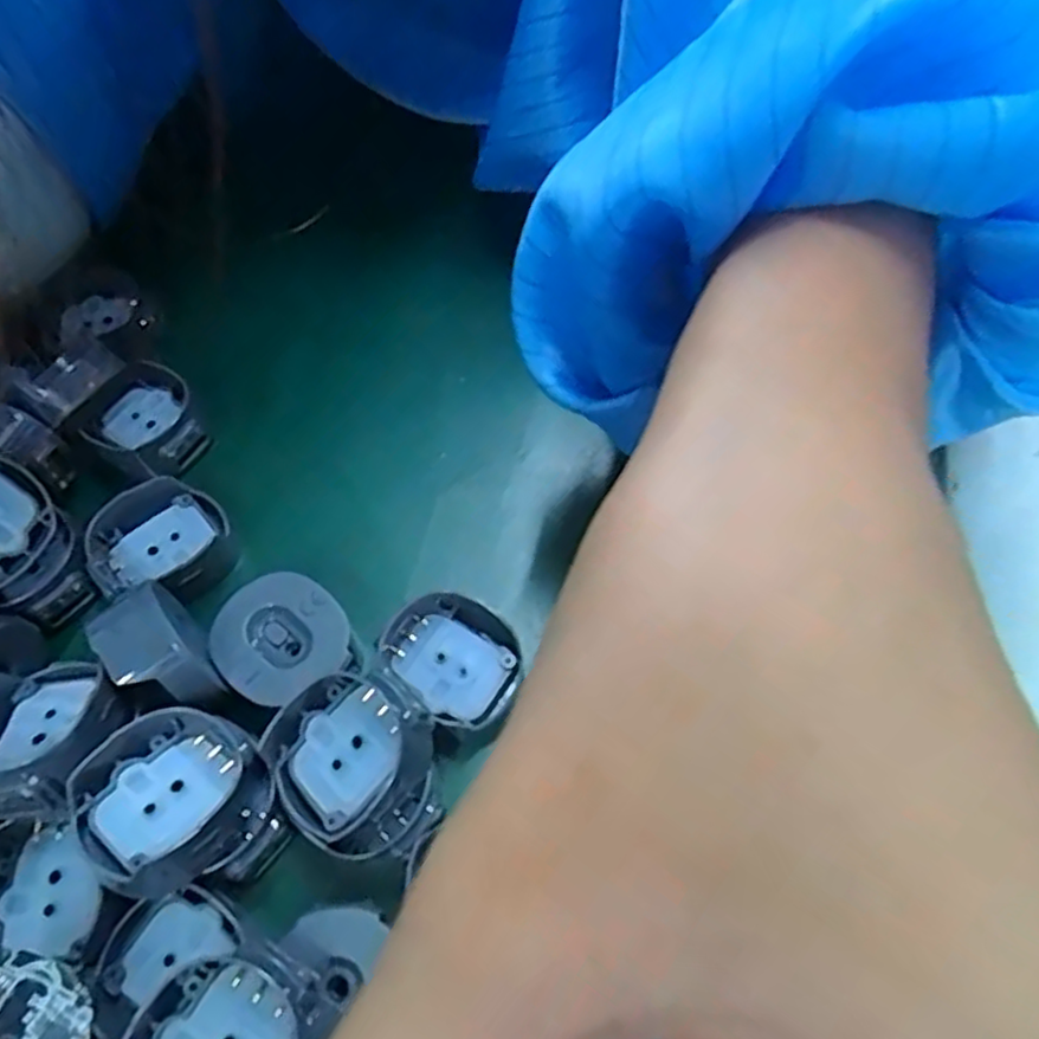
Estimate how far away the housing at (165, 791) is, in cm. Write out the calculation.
Edges: (78, 838), (268, 771)
Actual size ≈ 3.5 cm
Size in the image = √((268 - 78)² + (838 - 771)²) = 201 px
Focal length ≈ 780 px
Distance from the camera = focal length × actual size / size in the image = 780 × 3.5 / 201 = 13.6 cm
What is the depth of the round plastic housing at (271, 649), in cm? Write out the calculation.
Edges: (221, 675), (338, 602)
Actual size ≈ 2.7 cm
Size in the image = √((338 - 221)² + (675 - 602)²) = 138 px
Distance from the camera = focal length × actual size / size in the image = 780 × 2.7 / 138 = 15.3 cm
